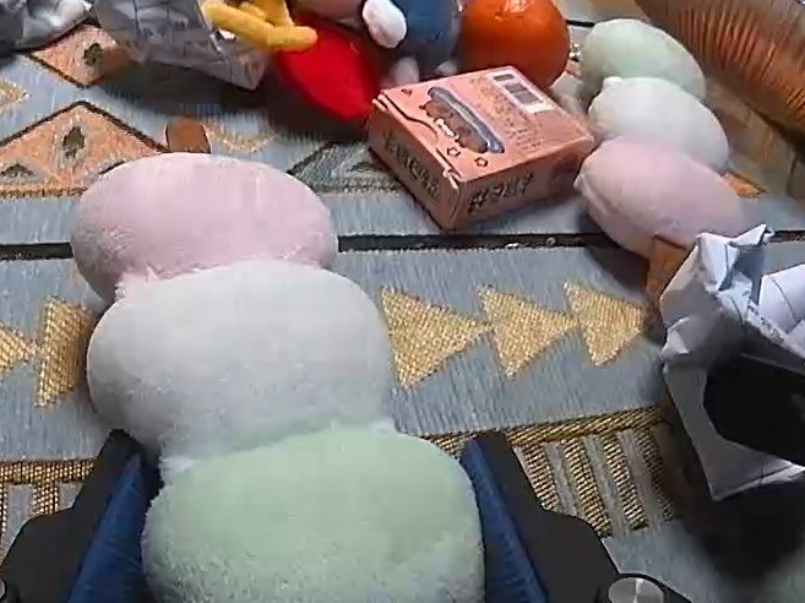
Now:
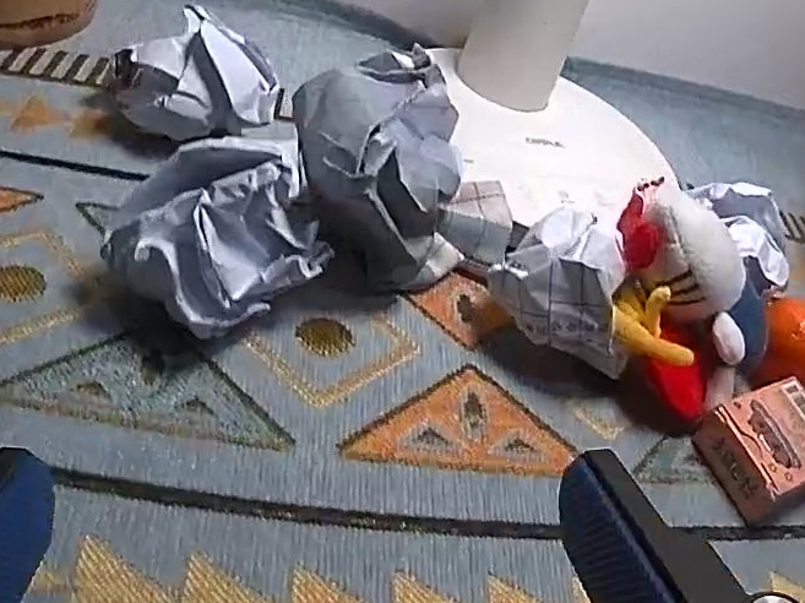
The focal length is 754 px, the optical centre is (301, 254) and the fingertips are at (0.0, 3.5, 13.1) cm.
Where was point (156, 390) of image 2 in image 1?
out of view
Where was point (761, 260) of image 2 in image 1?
out of view
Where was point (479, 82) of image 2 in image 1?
out of view
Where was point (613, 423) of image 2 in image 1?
[254, 137]
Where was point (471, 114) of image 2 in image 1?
out of view
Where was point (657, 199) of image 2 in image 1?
out of view
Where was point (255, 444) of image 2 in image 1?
out of view
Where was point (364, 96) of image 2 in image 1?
out of view
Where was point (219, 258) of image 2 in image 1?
out of view
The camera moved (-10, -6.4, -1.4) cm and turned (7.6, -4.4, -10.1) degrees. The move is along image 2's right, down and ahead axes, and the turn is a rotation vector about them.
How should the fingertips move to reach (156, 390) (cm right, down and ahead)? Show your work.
In image 1: out of view, so can't triangulate
Depth ≈ 21.1 cm
Right of the camera ≈ -4.2 cm
Down from the camera ≈ 3.9 cm
Offset = (right, down, depth) - fingertips = (-4.2, 3.9, 21.1) - (0.0, 3.5, 13.1) = (-4.2, 0.4, 8.0) cm
Between the fingers? no
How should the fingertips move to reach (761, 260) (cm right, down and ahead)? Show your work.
In image 1: out of view, so can't triangulate
Depth ≈ 25.8 cm
Right of the camera ≈ 18.2 cm
Down from the camera ≈ 0.2 cm
Offset = (right, down, depth) - fingertips = (18.2, 0.2, 25.8) - (0.0, 3.5, 13.1) = (18.2, -3.3, 12.7) cm
Between the fingers? no
